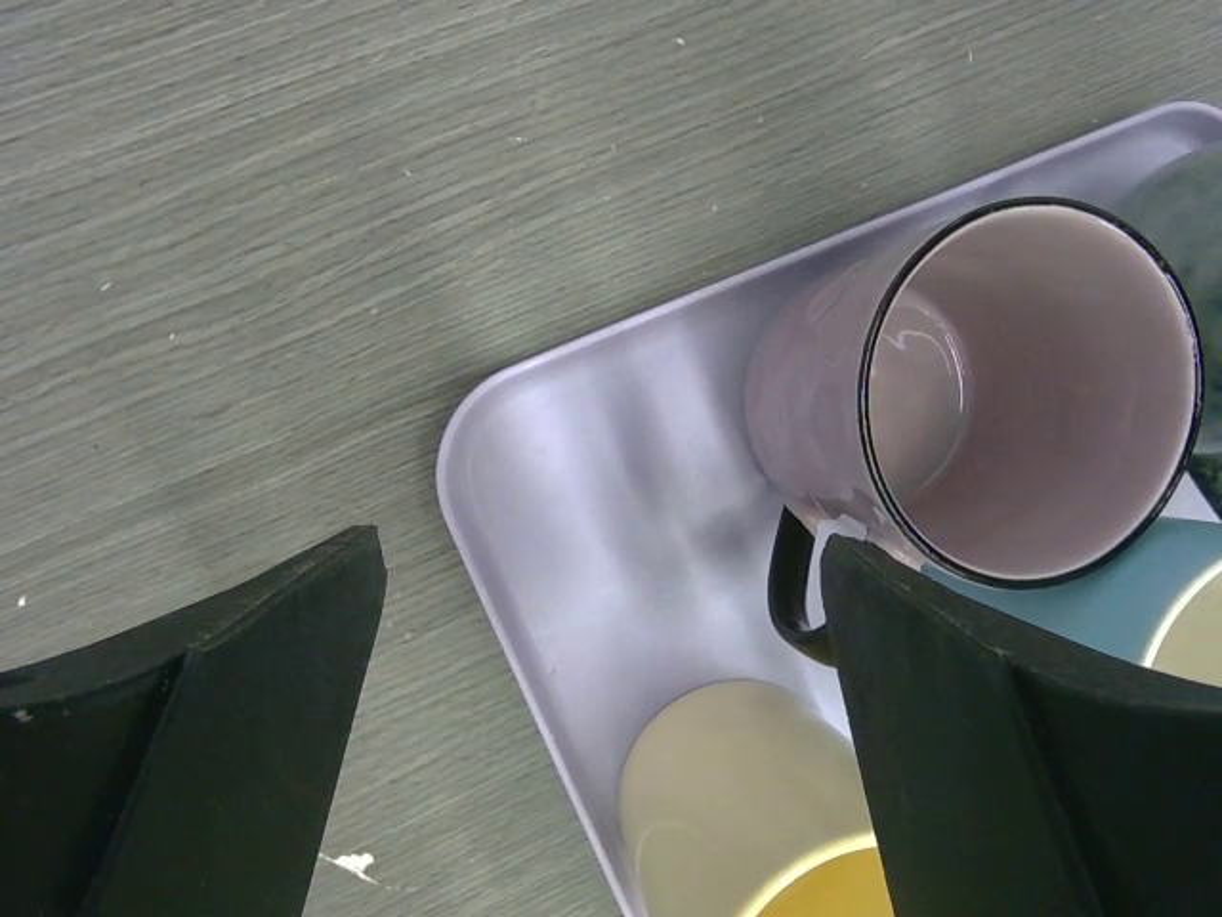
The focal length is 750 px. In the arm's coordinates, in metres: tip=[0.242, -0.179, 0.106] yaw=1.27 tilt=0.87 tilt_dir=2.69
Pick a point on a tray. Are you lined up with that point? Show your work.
Tray: at (608, 505)
Spot straight below the gripper: (553, 509)
Error right in the picture: about 0.017 m
Error up in the picture: about 0.001 m
Picture right, in the arm's axes = (cos(yaw), sin(yaw)) = (cos(1.27), sin(1.27)) = (0.296, 0.955)
Picture up, in the arm's axes = (-sin(yaw), cos(yaw)) = (-0.955, 0.296)
Move = error right * picture right + error up * picture up = 0.017 * (0.296, 0.955) + 0.001 * (-0.955, 0.296) = (0.004, 0.017) m
Target = tip + move = (0.242, -0.179) + (0.004, 0.017) = (0.246, -0.162) m
Distance to move = sqrt(0.004^2 + 0.017^2) = 0.017 m
Lined up (within 0.02 m)? 0.017 < 0.02, so yes
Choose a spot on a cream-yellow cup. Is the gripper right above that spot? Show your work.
Cream-yellow cup: at (745, 816)
Spot straight below the gripper: (553, 509)
Error right in the picture: about 0.039 m
Error up in the picture: about -0.069 m
Picture right, in the arm's axes = (cos(yaw), sin(yaw)) = (cos(1.27), sin(1.27)) = (0.296, 0.955)
Picture up, in the arm's axes = (-sin(yaw), cos(yaw)) = (-0.955, 0.296)
Move = error right * picture right + error up * picture up = 0.039 * (0.296, 0.955) + (-0.069) * (-0.955, 0.296) = (0.077, 0.017) m
Target = tip + move = (0.242, -0.179) + (0.077, 0.017) = (0.319, -0.162) m
Distance to move = sqrt(0.077^2 + 0.017^2) = 0.079 m
Lined up (within 0.02 m)? 0.079 >= 0.02, so no
